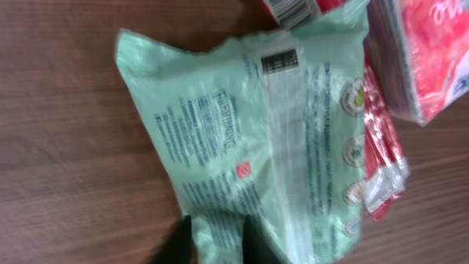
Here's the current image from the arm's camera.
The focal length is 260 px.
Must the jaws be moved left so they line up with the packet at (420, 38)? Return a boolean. False
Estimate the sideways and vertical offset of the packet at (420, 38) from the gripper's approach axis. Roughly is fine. Move 7 cm right and 6 cm up.
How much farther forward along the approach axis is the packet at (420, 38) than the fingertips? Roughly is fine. 2 cm ahead.
